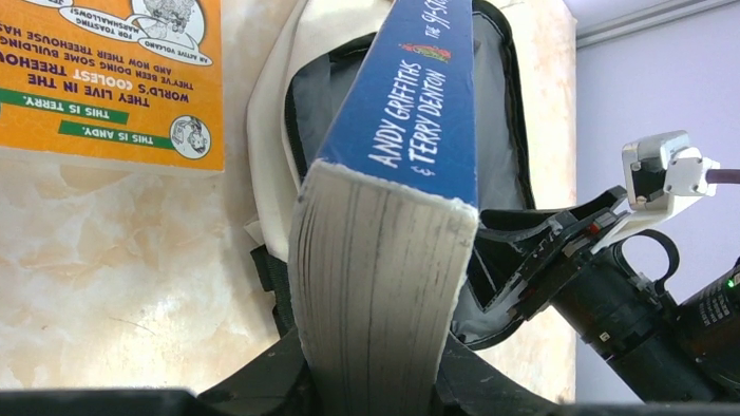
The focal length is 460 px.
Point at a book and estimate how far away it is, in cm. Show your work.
Position in the image: (386, 213)
Opposite edges: (289, 253), (470, 253)
Size in the image = 470 − 289 = 181 px
True size ≈ 2.8 cm
Distance = focal length × true size ÷ size in the image = 460 × 2.8 ÷ 181 = 7.1 cm
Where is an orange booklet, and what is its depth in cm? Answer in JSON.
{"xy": [81, 78], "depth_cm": 20.3}
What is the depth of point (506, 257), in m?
0.328
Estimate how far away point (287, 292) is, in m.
0.283
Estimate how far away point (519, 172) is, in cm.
46.8
